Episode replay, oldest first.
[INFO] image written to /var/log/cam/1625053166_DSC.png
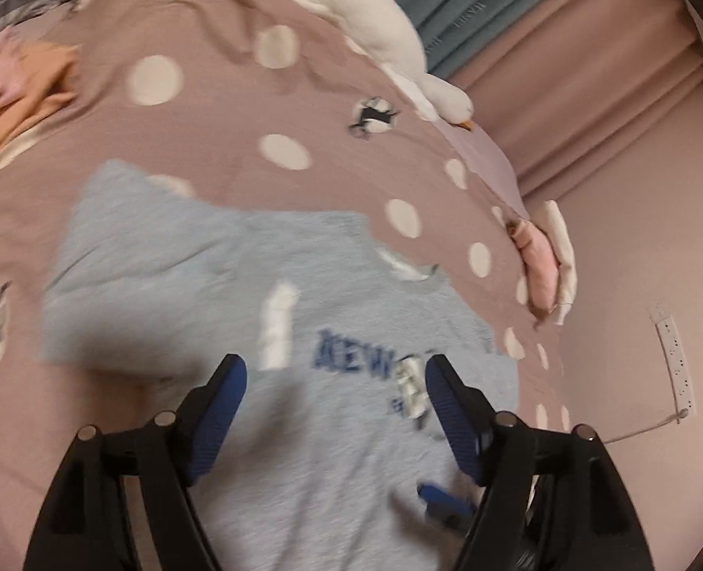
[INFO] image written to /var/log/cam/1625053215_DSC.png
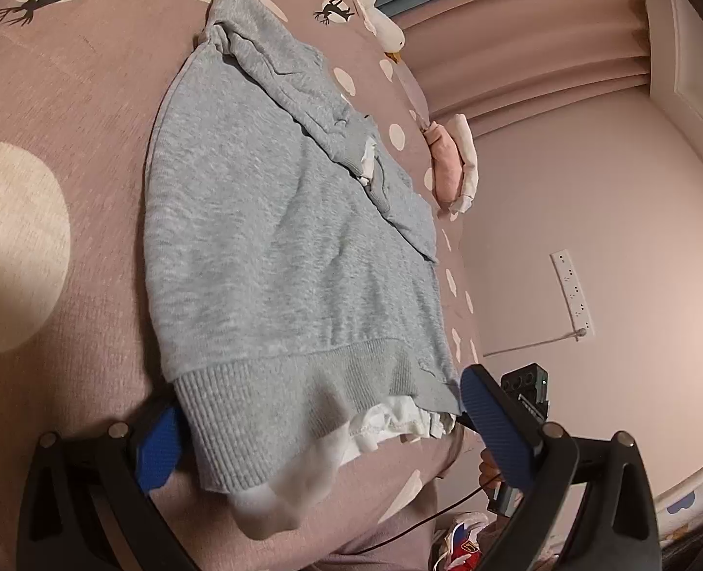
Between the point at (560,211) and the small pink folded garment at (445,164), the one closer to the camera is the small pink folded garment at (445,164).
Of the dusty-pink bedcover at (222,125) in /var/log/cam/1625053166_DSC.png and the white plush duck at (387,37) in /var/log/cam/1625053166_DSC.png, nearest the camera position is the dusty-pink bedcover.
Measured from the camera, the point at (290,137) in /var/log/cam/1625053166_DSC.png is 36.3 centimeters away.
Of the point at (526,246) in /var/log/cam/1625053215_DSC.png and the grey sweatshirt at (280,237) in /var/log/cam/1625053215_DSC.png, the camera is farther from the point at (526,246) in /var/log/cam/1625053215_DSC.png.
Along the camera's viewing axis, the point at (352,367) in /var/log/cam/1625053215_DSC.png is 17.7 centimeters out.
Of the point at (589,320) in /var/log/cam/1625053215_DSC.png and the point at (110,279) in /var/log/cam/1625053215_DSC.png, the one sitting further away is the point at (589,320) in /var/log/cam/1625053215_DSC.png.
